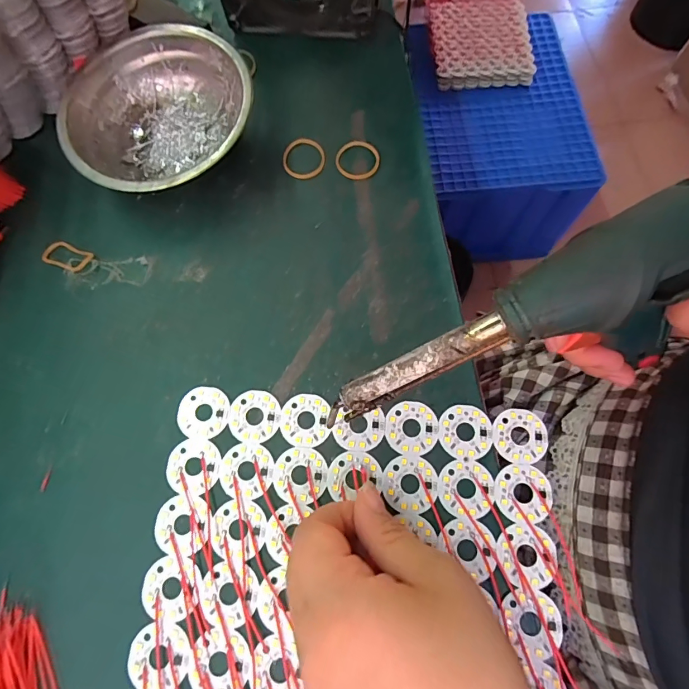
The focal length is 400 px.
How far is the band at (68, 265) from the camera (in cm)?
27.4
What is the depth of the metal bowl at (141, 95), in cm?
28.1
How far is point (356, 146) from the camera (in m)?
0.290
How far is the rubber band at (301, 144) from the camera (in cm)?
29.5
